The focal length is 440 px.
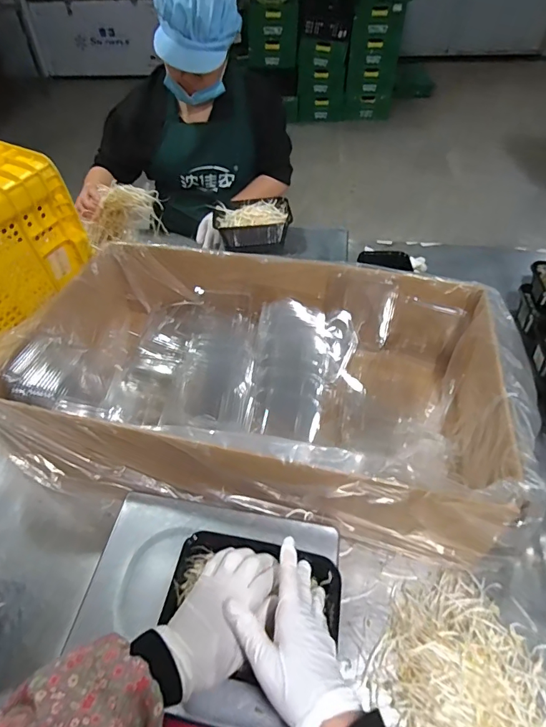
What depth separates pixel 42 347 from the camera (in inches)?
26.62

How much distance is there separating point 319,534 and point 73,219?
0.68 m

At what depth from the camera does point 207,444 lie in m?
0.56

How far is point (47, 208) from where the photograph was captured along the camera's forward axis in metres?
0.73

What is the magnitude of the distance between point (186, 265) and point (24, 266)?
295mm

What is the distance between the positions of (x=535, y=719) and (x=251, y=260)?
2.447 ft

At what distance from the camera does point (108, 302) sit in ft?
2.91

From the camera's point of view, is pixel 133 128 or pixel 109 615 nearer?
pixel 109 615

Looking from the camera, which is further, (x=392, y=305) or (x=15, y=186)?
(x=392, y=305)

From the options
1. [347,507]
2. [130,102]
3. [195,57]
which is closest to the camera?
[347,507]

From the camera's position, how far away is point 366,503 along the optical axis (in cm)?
57.1

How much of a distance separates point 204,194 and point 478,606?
3.379 feet

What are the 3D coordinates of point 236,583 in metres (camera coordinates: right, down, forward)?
(-0.039, 0.223, 0.463)

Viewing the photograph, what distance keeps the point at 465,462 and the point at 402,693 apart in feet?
1.04

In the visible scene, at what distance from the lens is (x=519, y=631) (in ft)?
1.99

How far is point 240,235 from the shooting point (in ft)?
3.19

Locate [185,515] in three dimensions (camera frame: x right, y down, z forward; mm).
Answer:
(-118, 203, 599)

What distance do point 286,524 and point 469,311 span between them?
484 mm

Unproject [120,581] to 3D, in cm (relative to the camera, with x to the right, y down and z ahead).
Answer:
(-19.0, 26.9, 55.6)

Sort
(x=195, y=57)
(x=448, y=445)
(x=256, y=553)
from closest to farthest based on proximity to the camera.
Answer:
(x=256, y=553) → (x=448, y=445) → (x=195, y=57)

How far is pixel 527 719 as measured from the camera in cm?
54.5

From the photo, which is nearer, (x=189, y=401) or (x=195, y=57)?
(x=189, y=401)

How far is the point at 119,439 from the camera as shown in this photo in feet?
1.87
